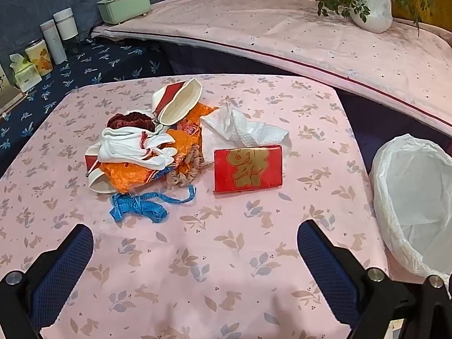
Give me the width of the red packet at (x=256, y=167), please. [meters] about 0.054 meters
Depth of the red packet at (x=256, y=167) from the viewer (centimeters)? about 31.1 centimeters
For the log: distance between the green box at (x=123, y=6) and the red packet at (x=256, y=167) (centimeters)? about 86.7 centimeters
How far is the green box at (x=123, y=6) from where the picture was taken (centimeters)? about 84.1 centimeters
